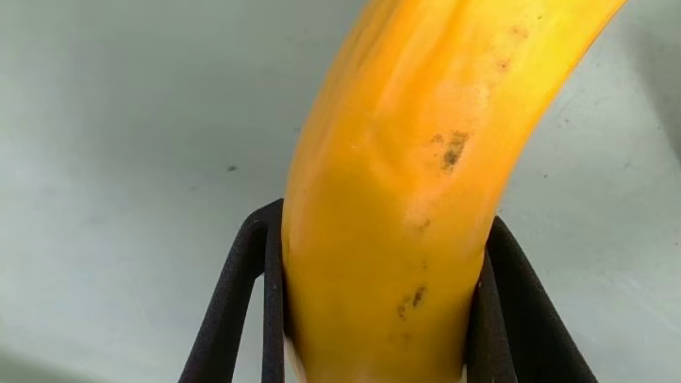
Which is further off, the spot at column 357, row 82 or the spot at column 629, row 290?
Answer:
spot at column 629, row 290
Distance of the spot at column 96, row 316 from the lens? (Unit: centimeters) No need to be exact.
Answer:
19
Q: distance between the spot at column 336, row 291 and the spot at column 629, row 290? (Unit: centimeters) No need to be exact.
Answer:
12
